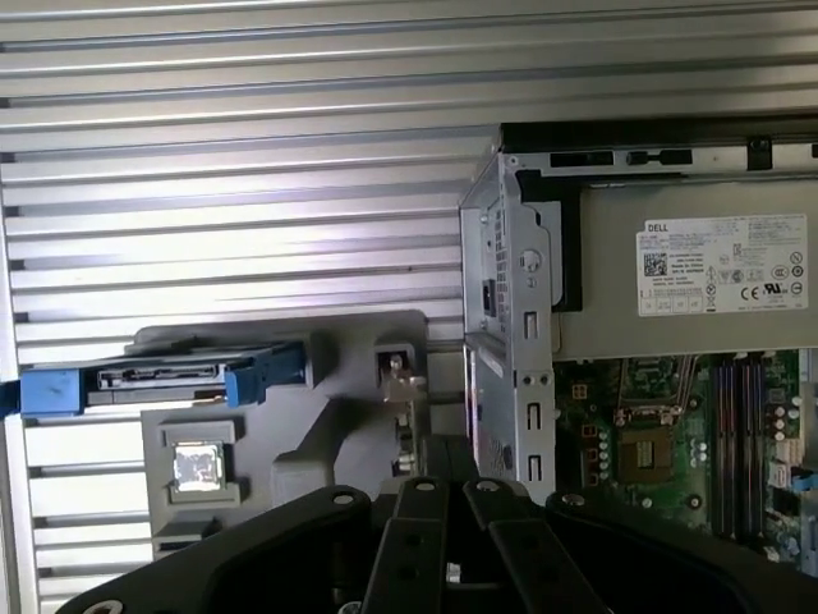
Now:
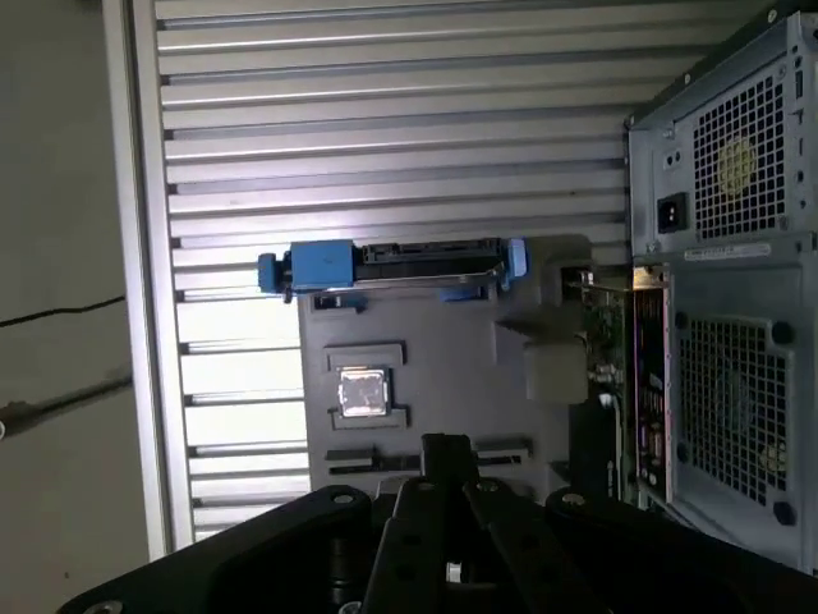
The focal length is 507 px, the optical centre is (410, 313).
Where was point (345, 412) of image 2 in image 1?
[180, 487]
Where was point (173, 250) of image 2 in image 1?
[16, 325]
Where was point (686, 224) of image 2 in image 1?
[495, 312]
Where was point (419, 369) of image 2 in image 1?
[257, 440]
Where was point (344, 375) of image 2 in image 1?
[178, 451]
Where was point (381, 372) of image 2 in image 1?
[214, 448]
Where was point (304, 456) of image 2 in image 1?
[145, 525]
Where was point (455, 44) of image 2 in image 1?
[290, 122]
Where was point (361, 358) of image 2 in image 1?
[195, 434]
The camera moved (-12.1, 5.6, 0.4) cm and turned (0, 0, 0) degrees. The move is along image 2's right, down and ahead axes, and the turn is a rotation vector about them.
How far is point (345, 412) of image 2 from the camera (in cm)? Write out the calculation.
Match in image 1: (180, 487)
Lens distortion: small
Corrected for the turn = (180, 487) rotated by (0, 0, 0) degrees = (180, 487)
Disparity in x = 180 - 345 = -165 px
Pixels from centre = 180 - 410 = -230 px
Depth = (focal length * move right - pixels from centre * move ahead) / disparity = (507 * (-12.1) - (-230) * 0.4) / (-165) = (-6134.7 - (-92)) / (-165) = -6042.7 / (-165) = 36.6 cm
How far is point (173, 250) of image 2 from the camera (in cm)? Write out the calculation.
Match in image 1: (16, 325)
Lens distortion: small
Corrected for the turn = (16, 325) rotated by (0, 0, 0) degrees = (16, 325)
Disparity in x = 16 - 173 = -157 px
Pixels from centre = 16 - 410 = -394 px
Depth = (focal length * move right - pixels from centre * move ahead) / disparity = (507 * (-12.1) - (-394) * 0.4) / (-157) = (-6134.7 - (-157.6)) / (-157) = -5977.1 / (-157) = 38.1 cm
